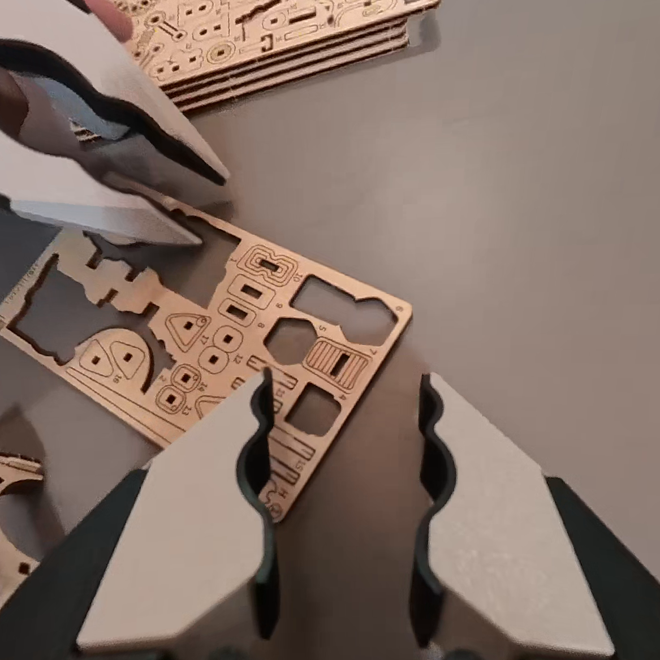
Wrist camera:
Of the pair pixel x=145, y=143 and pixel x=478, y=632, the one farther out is pixel x=145, y=143.
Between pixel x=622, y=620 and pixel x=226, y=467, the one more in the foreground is pixel x=622, y=620.
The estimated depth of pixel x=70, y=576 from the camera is 6.6cm.
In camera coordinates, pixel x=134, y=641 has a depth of 5.6cm.
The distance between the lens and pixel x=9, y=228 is 24.2cm.
